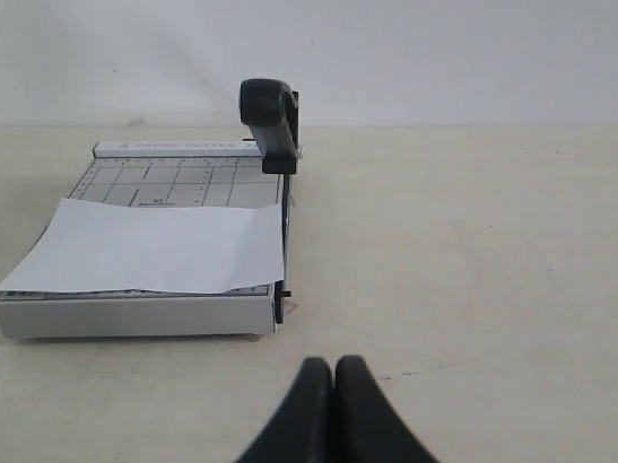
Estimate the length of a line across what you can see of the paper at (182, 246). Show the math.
Real span ≈ 17.8 cm
Endpoints: (35, 245), (282, 247)
Span in pixels = sqrt((282 - 35)^2 + (247 - 245)^2) = 247 px
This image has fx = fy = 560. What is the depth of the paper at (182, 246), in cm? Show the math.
Depth = focal length * real span / span in pixels = 560 * 17.8 / 247 = 40.4 cm
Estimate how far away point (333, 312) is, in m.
0.405
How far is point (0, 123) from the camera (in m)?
0.676
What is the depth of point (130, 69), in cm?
63.7
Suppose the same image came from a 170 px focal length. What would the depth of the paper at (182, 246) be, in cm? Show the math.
Depth = focal length * real span / span in pixels = 170 * 17.8 / 247 = 12.3 cm
